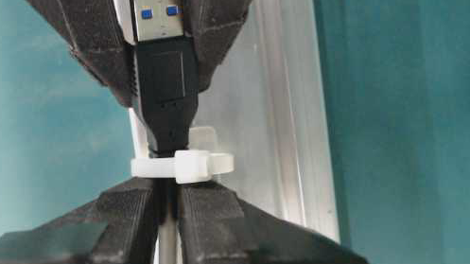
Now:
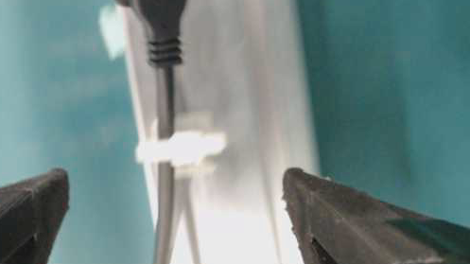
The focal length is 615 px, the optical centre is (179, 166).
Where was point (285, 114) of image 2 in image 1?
[302, 127]
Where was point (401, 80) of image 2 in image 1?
[430, 88]
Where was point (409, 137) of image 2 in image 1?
[436, 152]
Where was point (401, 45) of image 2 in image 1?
[432, 48]
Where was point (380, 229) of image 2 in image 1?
on the gripper
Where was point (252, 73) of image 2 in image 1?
[266, 79]
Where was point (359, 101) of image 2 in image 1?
[382, 111]
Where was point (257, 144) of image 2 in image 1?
[269, 160]
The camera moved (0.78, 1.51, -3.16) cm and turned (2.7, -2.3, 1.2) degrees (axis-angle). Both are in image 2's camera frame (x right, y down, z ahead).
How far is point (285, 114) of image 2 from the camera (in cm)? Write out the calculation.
Match in image 1: (302, 127)
Lens distortion: small
With the camera's turn undone = (302, 127) rotated by (-2.7, 2.3, -1.2) degrees = (327, 153)
Shift in x = 327 - 285 = 42 px
Pixels from centre = 327 - 179 = 148 px
Depth = (focal length * move right - pixels from centre * move ahead) / shift = (615 * 0.78 - 148 * (-3.16)) / 42 = (479.7 - (-467.68)) / 42 = 947.38 / 42 = 22.6 cm
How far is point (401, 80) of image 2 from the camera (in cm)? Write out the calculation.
Match in image 1: (430, 88)
Lens distortion: small
With the camera's turn undone = (430, 88) rotated by (-2.7, 2.3, -1.2) degrees = (457, 111)
Shift in x = 457 - 401 = 56 px
Pixels from centre = 457 - 179 = 278 px
Depth = (focal length * move right - pixels from centre * move ahead) / shift = (615 * 0.78 - 278 * (-3.16)) / 56 = (479.7 - (-878.48)) / 56 = 1358.18 / 56 = 24.3 cm
